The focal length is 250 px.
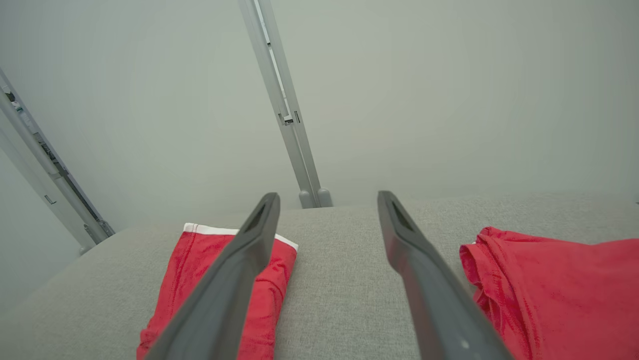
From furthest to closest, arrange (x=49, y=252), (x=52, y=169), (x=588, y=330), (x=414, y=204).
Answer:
(x=52, y=169), (x=49, y=252), (x=414, y=204), (x=588, y=330)

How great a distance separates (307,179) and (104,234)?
109.5 cm

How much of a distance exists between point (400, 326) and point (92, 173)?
1.33m

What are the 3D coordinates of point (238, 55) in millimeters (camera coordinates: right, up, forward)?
(-223, 342, 672)

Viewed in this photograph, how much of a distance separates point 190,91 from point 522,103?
0.91m

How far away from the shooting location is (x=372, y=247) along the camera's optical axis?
33.9cm

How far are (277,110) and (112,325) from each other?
591 mm

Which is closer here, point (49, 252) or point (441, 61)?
point (441, 61)

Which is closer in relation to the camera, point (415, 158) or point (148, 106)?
point (415, 158)

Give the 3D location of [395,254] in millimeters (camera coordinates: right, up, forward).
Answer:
(26, -26, 85)

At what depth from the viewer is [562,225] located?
11.94 inches

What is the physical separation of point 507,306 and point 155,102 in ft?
3.24

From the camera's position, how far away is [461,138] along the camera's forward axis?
652mm

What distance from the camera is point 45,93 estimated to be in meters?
0.88

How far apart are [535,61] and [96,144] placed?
1441mm

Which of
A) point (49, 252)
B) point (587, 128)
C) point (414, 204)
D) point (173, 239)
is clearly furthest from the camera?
point (49, 252)

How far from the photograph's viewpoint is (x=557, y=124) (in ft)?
1.92

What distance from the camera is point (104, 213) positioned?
112.7 cm

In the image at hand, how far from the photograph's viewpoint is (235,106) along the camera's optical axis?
74.6cm

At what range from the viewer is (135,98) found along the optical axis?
806 mm

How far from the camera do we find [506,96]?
22.90 inches

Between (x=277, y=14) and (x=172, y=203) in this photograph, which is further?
(x=172, y=203)

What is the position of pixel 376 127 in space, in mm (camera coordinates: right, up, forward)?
(158, 143, 686)
